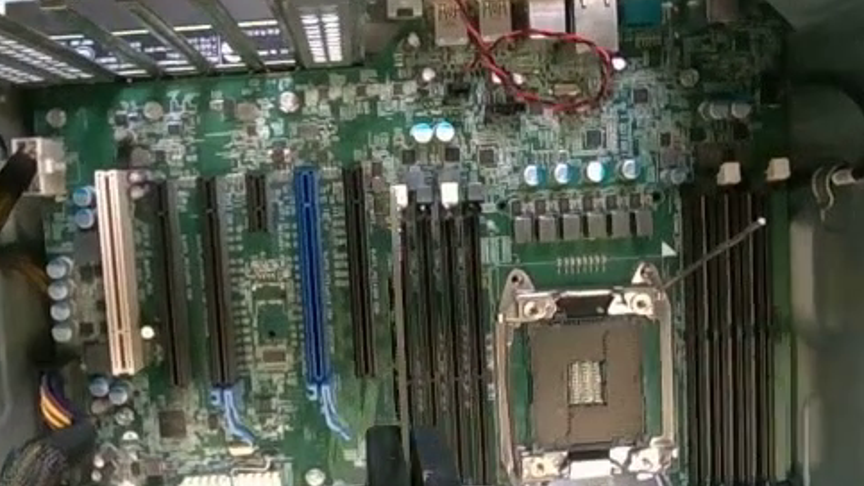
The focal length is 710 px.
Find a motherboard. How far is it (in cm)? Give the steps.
Pixel: (263, 175)
Endpoints: (51, 290), (786, 274)
Apparent size = √((786 - 51)² + (290 - 274)²) = 735 px
Physical size ≈ 31.8 cm
Distance = focal length · physical size / apparent size = 710 · 31.8 / 735 = 30.7 cm
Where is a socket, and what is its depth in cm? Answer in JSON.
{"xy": [585, 381], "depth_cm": 30.8}
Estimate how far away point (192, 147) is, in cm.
30.4
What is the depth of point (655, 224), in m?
0.303
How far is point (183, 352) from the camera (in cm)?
30.4
